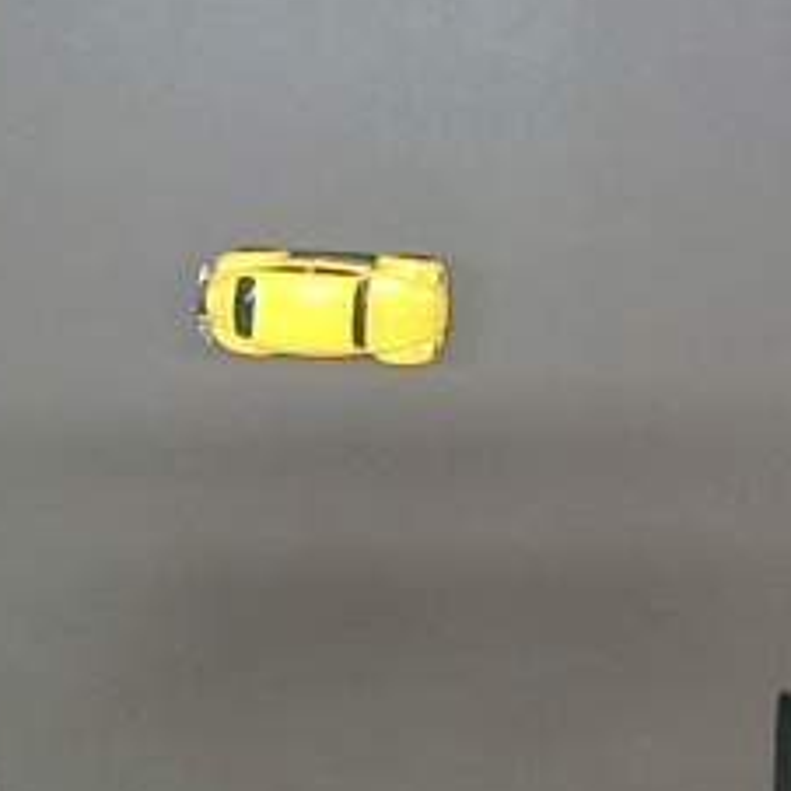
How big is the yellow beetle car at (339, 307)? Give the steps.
True size: about 10.8 cm
Edges: (197, 299), (445, 313)
Size in pixels = sqrt((445 - 197)^2 + (313 - 299)^2) = 248 px
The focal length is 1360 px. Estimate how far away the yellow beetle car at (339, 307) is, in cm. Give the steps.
Distance = focal length * true size / size in pixels = 1360 * 10.8 / 248 = 59.2 cm
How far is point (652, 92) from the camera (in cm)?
61.5
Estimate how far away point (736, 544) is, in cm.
62.9
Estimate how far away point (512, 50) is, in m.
0.612
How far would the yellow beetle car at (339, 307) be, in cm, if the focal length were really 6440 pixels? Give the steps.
Distance = focal length * true size / size in pixels = 6440 * 10.8 / 248 = 280.5 cm
